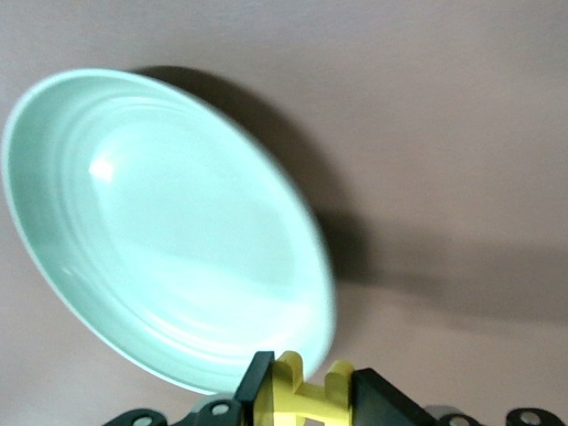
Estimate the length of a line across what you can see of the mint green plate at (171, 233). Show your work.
Real size ≈ 19.5 cm
Edges: (24, 95), (314, 368)
Apparent size = √((314 - 24)² + (368 - 95)²) = 398 px
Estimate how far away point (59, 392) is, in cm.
40.6
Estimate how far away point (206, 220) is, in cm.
23.2
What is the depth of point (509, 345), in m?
0.214
